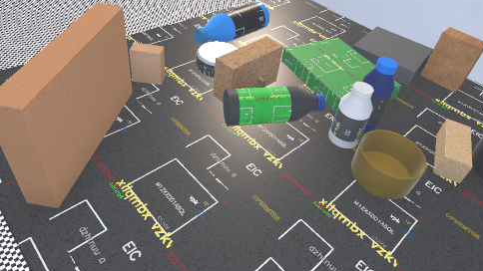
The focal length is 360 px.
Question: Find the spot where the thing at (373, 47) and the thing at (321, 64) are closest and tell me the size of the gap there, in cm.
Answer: 0.8

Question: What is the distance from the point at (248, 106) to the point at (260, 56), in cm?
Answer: 10.5

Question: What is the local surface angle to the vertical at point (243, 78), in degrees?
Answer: 0

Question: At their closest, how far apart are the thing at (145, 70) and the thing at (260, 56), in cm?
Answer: 9.2

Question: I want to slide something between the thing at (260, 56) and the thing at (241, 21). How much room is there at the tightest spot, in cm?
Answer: 10.0

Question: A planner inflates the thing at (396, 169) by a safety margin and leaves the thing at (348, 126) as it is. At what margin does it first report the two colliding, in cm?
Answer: 1.3

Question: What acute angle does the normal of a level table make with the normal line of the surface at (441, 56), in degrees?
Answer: 90

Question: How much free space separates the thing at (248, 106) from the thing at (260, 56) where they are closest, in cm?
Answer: 0.5

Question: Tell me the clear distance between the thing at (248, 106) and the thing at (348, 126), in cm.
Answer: 2.4

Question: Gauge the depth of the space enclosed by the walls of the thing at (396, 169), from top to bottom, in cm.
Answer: 4.3

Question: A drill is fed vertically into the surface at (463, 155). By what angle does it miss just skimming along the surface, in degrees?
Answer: 90

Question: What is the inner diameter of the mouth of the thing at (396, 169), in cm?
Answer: 9.0

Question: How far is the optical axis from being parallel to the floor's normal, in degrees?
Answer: 46

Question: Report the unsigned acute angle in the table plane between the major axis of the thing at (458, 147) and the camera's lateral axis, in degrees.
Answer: 63

